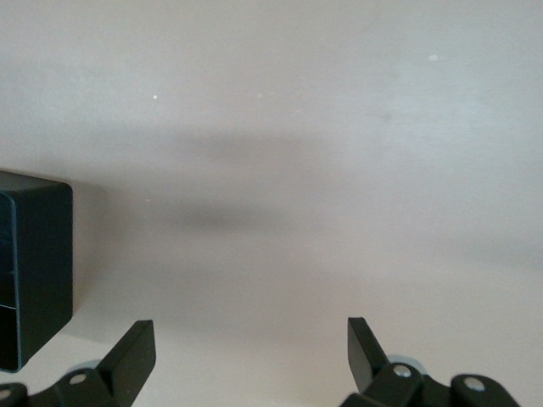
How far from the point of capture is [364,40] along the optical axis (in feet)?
1.211

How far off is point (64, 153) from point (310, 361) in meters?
0.457

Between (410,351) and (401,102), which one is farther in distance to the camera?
(410,351)

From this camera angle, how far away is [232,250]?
1.479 ft

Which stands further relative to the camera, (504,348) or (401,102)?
(504,348)

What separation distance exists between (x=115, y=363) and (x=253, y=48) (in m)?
0.367

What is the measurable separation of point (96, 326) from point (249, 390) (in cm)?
26.0

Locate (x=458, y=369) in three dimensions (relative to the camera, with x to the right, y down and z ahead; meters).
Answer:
(0.250, 0.223, 0.440)

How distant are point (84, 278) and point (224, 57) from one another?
386 millimetres

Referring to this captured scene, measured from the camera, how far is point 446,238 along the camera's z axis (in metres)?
0.404

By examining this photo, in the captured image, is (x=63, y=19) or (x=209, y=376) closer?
(x=63, y=19)

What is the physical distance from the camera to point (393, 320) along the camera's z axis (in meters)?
0.439

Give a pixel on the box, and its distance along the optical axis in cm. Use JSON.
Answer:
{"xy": [33, 271], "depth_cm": 40.1}

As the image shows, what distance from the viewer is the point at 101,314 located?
50.9 centimetres

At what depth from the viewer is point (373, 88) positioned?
0.379 metres

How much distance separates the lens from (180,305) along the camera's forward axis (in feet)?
1.586

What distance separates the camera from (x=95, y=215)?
471 millimetres

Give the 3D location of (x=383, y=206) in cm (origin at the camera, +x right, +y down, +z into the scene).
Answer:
(13.6, 0.2, 40.7)
